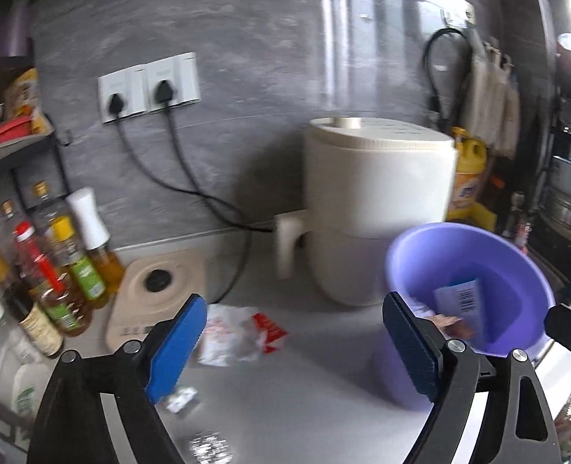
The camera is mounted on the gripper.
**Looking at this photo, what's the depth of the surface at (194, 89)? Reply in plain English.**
I'd say 0.335 m.

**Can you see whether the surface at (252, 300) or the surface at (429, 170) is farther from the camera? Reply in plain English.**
The surface at (252, 300), by depth.

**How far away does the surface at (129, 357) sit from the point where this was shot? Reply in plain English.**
Looks like 0.063 m.

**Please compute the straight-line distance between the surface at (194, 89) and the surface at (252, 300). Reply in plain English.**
Looks like 0.355 m.

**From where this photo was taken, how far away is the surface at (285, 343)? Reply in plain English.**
It's 0.322 m away.

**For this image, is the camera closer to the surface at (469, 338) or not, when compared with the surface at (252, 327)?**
yep

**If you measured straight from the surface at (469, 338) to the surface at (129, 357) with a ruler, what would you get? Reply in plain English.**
Best guess: 0.297 m.

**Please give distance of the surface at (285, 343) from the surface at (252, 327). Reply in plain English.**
Best guess: 0.051 m.

